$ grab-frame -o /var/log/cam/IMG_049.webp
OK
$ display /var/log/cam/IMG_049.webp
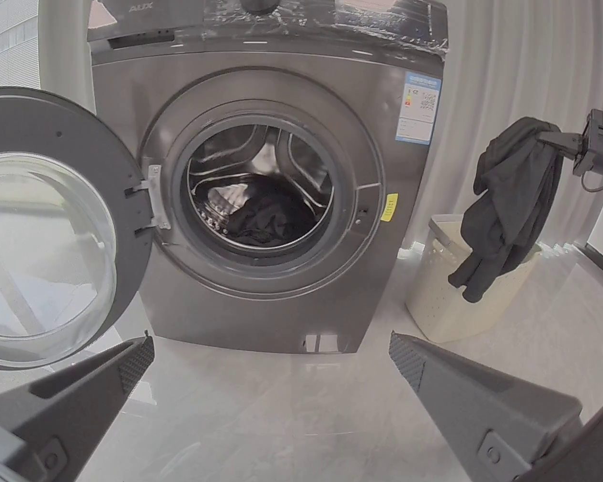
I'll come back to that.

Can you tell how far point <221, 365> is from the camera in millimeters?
About 636 mm
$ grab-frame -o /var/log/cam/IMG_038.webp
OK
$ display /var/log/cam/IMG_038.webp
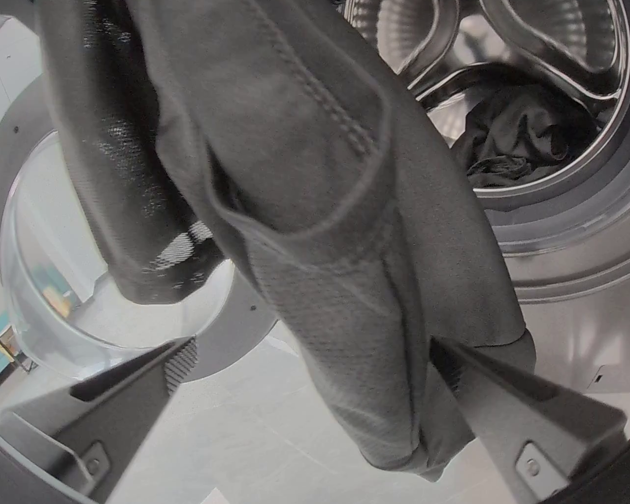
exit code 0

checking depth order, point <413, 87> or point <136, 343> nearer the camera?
Point <136, 343>
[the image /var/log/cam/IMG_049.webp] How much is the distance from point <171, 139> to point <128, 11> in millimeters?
About 228 mm
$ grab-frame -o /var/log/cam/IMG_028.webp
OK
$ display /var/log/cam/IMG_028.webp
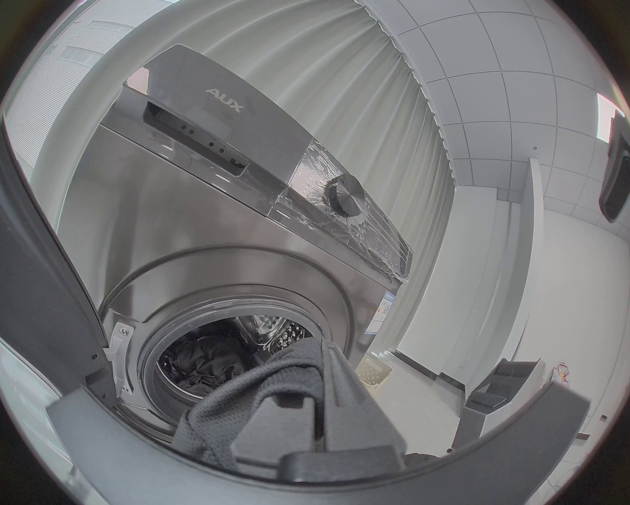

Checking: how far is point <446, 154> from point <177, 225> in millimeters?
About 3057 mm
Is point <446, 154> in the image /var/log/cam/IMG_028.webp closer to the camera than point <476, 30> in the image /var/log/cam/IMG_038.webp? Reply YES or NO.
NO
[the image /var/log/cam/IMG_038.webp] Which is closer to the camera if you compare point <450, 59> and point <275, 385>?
Point <450, 59>
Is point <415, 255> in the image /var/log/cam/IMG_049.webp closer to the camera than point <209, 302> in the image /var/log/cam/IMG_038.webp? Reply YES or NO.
NO
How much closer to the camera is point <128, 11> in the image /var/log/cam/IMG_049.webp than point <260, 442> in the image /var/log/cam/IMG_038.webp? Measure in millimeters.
248 mm
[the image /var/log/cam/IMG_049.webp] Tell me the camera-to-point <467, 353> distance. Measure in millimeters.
About 736 mm
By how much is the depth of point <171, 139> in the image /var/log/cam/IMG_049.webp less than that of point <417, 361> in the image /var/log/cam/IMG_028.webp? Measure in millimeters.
1394 mm
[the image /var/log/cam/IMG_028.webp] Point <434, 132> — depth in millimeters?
About 1532 mm
